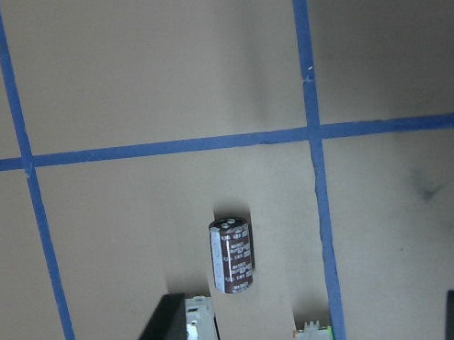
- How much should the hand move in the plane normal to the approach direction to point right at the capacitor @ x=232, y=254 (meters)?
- You'd move 0.047 m to the left and 0.037 m down.
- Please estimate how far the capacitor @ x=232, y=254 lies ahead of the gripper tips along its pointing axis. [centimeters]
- Approximately 15.1 cm.
